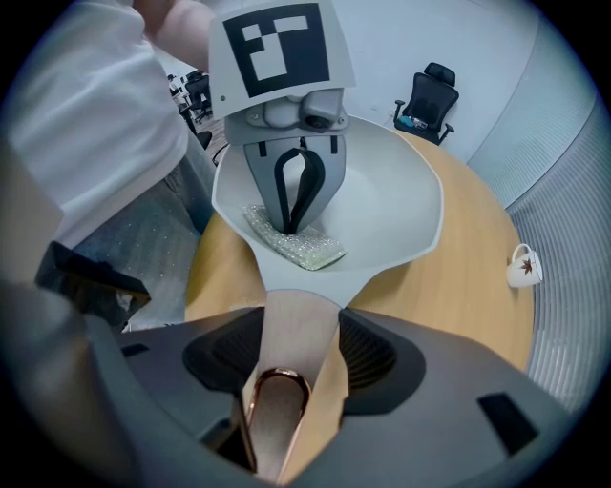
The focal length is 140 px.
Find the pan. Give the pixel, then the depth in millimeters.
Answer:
(381,196), 231 millimeters

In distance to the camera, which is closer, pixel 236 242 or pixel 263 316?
pixel 263 316

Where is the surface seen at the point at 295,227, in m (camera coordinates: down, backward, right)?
(-0.013, -0.159, -0.010)

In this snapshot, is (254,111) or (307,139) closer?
(254,111)

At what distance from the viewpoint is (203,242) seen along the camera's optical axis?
8.96 inches

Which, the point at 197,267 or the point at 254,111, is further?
the point at 197,267

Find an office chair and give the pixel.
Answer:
(431, 95)

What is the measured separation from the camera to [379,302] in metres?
0.18

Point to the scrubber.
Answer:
(294, 241)

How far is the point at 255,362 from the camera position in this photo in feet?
0.25

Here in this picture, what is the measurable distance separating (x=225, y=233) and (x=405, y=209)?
11.64 inches

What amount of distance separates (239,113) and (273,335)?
16.4cm

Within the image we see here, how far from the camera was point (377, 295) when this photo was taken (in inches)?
7.26

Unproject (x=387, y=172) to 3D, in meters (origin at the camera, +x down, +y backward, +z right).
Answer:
(-0.124, -0.231, 0.154)

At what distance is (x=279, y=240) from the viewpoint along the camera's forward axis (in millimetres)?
148

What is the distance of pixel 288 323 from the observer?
0.09m

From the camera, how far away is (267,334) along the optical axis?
82 mm

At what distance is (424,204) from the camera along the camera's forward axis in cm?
16.3

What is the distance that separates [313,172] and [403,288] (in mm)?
205

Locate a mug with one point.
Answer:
(523, 265)

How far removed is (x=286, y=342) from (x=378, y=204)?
0.24m
